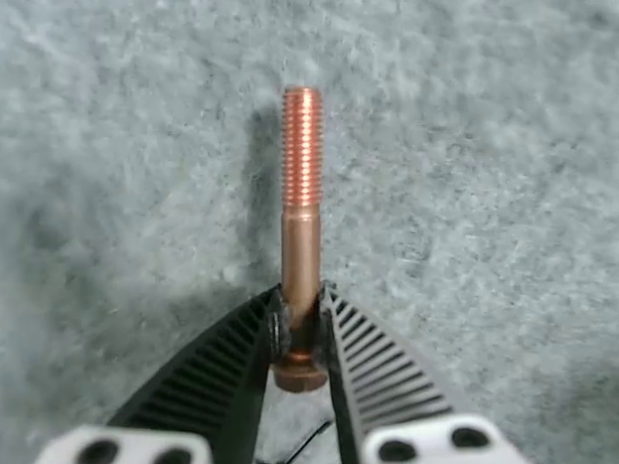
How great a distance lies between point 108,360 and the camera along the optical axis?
0.159 meters

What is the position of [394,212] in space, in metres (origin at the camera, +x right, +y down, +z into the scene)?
(0.025, -0.006, 0.133)

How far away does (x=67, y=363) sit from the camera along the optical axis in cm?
16.0

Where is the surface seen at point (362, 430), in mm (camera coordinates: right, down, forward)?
(9, 33, 76)

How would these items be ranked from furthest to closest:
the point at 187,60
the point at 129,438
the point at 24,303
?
the point at 24,303
the point at 187,60
the point at 129,438

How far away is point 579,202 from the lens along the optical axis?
0.129 m

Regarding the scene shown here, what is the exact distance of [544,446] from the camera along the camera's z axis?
6.42 inches

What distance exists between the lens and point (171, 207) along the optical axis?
13.7cm

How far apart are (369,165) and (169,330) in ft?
0.282

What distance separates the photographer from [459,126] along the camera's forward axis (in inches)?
4.85

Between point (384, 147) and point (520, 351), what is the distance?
0.082m

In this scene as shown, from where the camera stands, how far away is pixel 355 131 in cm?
12.5

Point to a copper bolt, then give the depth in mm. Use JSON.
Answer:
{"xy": [301, 214], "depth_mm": 116}

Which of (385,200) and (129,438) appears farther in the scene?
(385,200)

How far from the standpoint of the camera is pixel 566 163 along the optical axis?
0.411 ft

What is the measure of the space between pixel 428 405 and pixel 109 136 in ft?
0.357

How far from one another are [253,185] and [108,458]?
0.080m

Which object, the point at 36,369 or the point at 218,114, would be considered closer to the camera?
the point at 218,114
